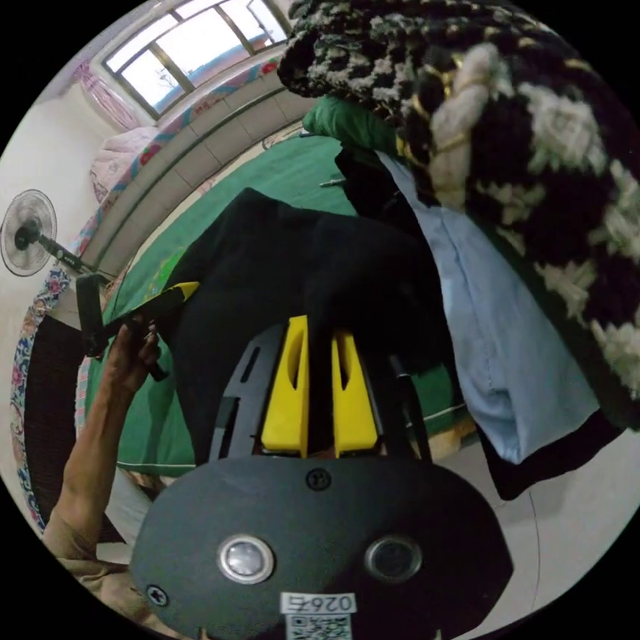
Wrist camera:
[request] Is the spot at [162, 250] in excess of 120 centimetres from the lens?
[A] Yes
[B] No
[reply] [B]
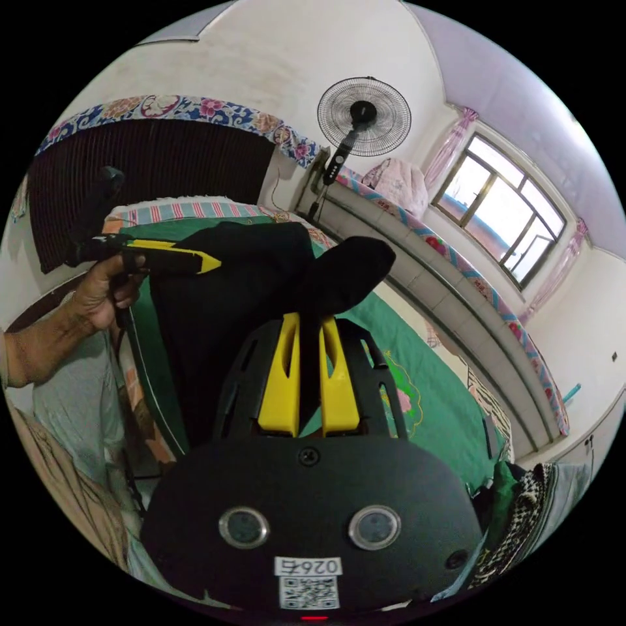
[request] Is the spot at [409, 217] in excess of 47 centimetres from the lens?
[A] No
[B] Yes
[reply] [B]
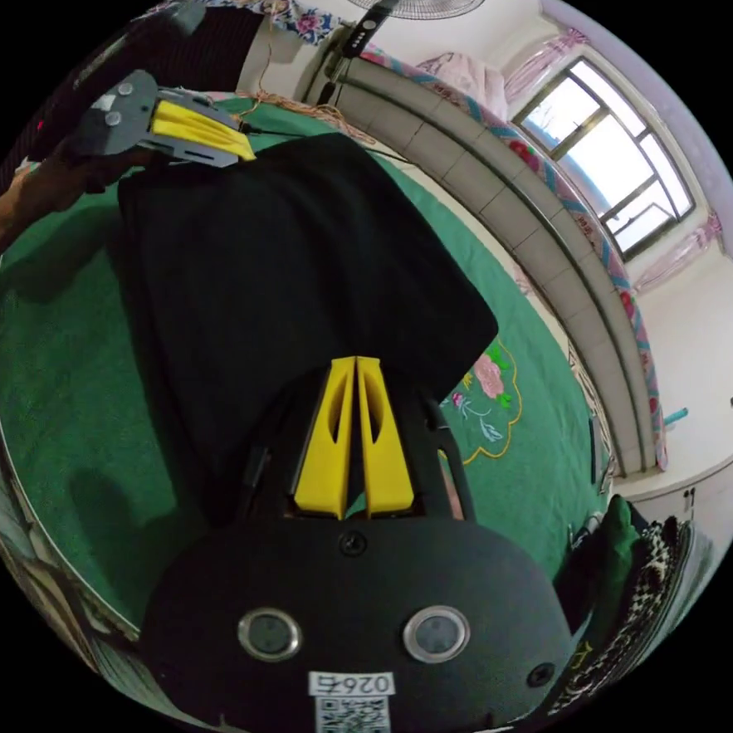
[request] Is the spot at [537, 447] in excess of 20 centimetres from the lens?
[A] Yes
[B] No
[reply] [A]
